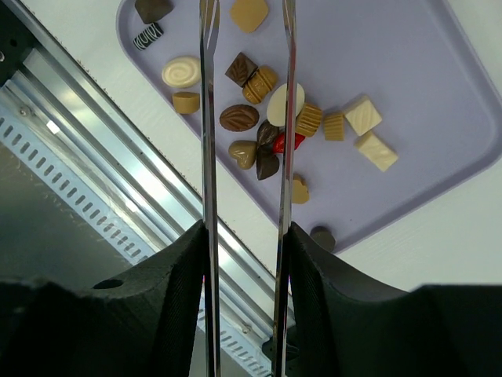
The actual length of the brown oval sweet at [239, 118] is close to 36 millimetres.
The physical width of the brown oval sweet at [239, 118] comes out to 23 millimetres.
